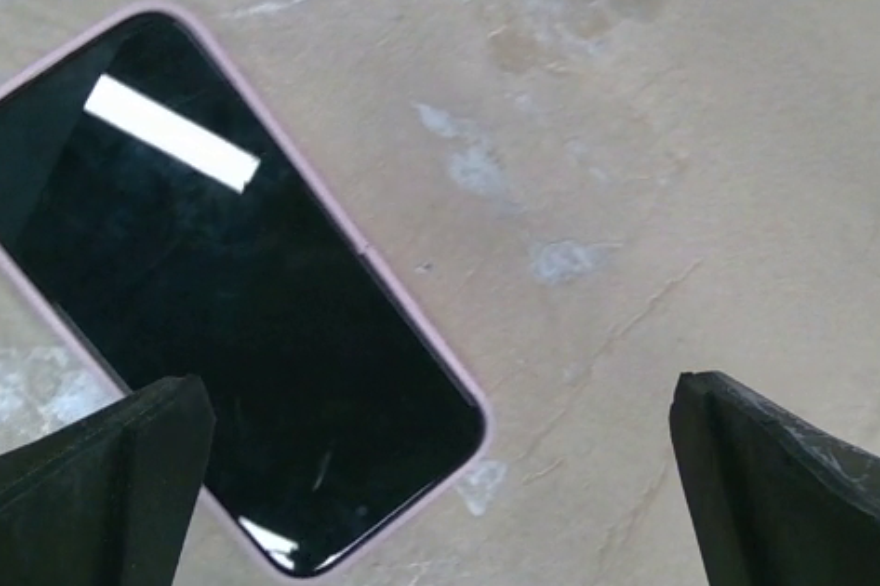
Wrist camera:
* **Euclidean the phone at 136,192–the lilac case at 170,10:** 5 centimeters
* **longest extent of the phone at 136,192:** 15 centimeters
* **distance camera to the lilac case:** 20 centimeters
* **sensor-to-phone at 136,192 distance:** 20 centimeters
